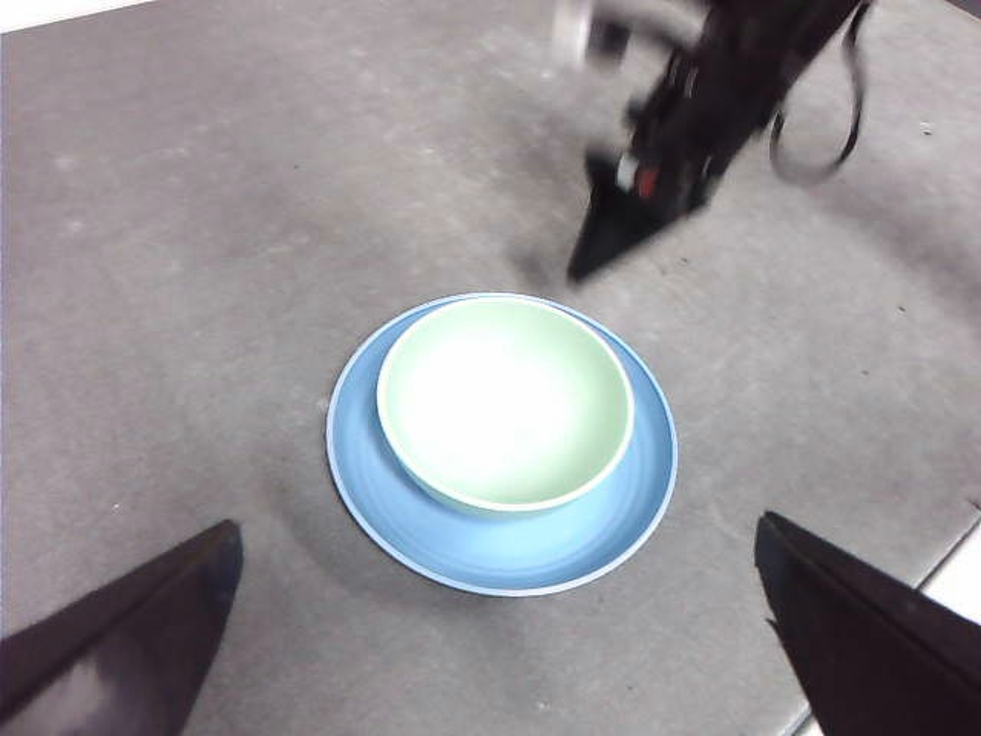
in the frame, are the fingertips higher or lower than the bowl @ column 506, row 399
lower

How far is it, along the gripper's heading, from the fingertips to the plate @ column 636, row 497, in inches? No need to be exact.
10 in

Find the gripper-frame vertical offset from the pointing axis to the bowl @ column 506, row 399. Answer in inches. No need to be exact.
down 4 in

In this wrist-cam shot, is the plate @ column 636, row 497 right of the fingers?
yes

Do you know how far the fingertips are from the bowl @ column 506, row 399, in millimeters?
312 mm

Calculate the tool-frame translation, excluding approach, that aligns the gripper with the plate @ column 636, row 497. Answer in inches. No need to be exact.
right 3 in / down 5 in

